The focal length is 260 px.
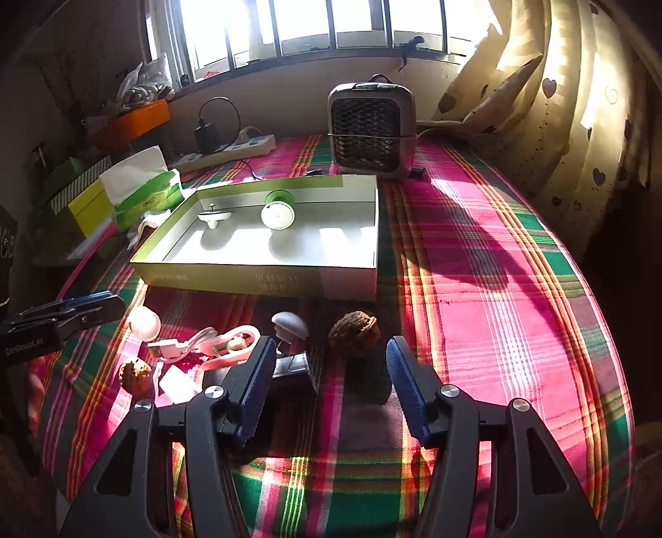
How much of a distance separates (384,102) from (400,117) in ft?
0.09

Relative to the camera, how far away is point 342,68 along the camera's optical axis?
1.503 ft

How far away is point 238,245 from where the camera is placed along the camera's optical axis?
0.25 m

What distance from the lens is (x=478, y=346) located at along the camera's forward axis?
0.15 metres

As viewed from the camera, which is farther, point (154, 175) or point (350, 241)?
point (154, 175)

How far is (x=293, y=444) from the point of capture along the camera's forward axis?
0.12 m

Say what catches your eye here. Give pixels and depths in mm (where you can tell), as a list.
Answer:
- small grey fan heater (370,133): 276 mm
- cable (207,350)
- green-and-white spool (278,210): 246 mm
- green tissue pack (145,186): 335 mm
- walnut (134,373): 138 mm
- shallow green-edged box (257,282): 188 mm

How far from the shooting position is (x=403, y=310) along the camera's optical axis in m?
0.18

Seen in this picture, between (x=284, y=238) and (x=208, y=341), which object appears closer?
(x=208, y=341)

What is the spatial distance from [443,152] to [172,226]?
0.47 metres

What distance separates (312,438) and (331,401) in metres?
0.03

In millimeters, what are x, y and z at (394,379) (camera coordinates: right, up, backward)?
(29, -44, -103)

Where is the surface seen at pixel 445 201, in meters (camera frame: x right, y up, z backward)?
(0.142, 0.093, -0.277)

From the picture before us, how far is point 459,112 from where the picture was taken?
16.50 inches

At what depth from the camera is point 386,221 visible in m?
0.26

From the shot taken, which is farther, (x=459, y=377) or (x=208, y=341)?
(x=208, y=341)

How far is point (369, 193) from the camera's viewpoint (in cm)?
27.3

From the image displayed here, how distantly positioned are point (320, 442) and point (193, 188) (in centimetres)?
45.0
